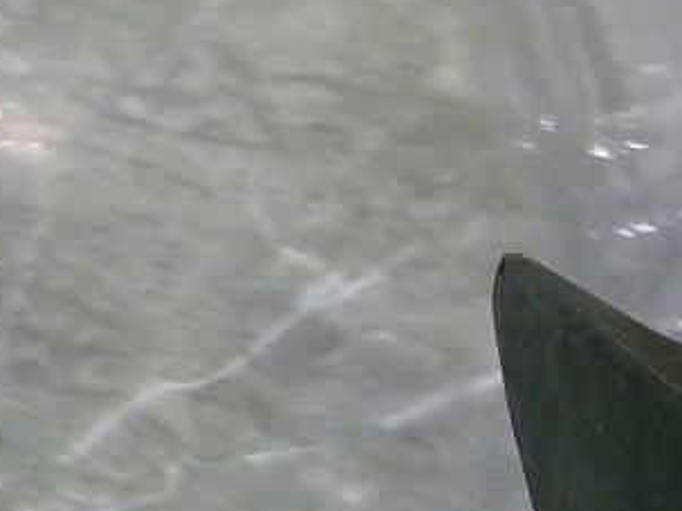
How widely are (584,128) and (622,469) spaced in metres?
0.17

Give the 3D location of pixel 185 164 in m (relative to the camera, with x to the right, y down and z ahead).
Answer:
(-0.047, -0.027, 0.261)

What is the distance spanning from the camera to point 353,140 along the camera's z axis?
0.26 m

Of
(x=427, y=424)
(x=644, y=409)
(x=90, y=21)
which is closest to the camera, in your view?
(x=644, y=409)

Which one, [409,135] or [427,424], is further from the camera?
[427,424]

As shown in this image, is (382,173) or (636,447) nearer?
(636,447)

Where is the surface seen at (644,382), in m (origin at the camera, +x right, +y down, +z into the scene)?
(0.031, 0.013, 0.094)

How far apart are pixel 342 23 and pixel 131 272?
99 mm

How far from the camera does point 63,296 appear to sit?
273 mm

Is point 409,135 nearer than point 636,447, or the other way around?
point 636,447

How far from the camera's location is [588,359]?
0.11 m

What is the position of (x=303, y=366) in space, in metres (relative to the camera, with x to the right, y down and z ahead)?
(-0.012, 0.034, 0.278)

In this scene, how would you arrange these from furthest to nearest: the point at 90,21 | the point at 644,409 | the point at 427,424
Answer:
the point at 427,424, the point at 90,21, the point at 644,409

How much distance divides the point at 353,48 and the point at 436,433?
121mm

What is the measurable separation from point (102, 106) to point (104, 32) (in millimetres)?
22

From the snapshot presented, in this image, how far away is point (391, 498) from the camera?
0.29 meters

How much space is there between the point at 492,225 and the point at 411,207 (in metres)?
0.02

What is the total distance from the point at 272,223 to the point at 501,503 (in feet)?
0.37

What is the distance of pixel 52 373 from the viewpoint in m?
0.28

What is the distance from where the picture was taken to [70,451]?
28.6 centimetres

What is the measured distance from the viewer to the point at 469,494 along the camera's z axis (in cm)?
28.8

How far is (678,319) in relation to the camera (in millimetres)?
272

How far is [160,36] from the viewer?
0.25 metres
